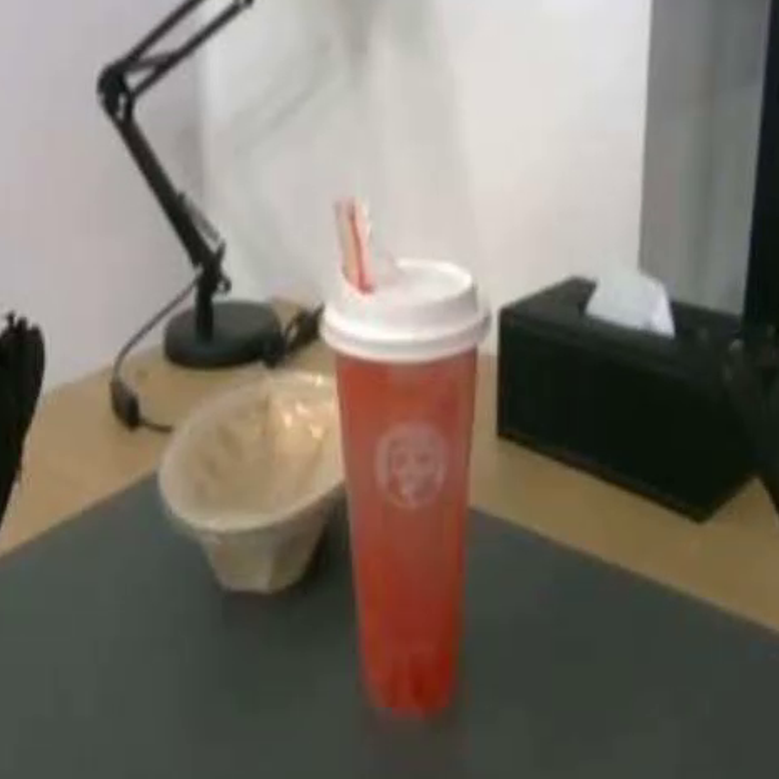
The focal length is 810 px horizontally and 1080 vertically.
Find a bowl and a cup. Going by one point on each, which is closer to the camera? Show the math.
Bowl: pixel (254, 477), depth ≈ 64.2 cm
Cup: pixel (409, 491), depth ≈ 42.1 cm
Depths: 42.1 < 64.2
Answer: cup
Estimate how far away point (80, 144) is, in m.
1.25
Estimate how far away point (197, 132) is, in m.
1.26
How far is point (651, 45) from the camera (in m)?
0.77
